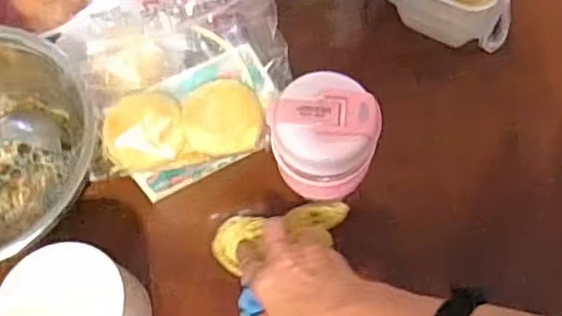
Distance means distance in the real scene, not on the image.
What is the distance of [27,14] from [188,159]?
0.278 meters

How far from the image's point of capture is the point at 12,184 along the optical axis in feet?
1.941

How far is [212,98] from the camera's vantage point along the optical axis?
0.524 metres

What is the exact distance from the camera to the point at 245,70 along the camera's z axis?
54.9 centimetres

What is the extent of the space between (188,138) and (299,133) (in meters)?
0.105

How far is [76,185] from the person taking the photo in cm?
51.0

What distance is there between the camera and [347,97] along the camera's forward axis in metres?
0.473

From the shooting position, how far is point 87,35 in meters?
0.537

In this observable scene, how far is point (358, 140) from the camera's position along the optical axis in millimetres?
469

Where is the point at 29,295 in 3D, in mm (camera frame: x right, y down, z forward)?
(-181, 100, 477)

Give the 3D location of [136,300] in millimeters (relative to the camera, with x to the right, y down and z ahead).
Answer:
(-120, 120, 547)

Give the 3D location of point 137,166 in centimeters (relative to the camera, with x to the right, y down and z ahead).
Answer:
(-11.6, 0.6, 52.6)

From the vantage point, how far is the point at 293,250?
1.565ft

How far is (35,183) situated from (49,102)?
85 millimetres

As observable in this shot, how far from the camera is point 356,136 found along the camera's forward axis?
1.536ft
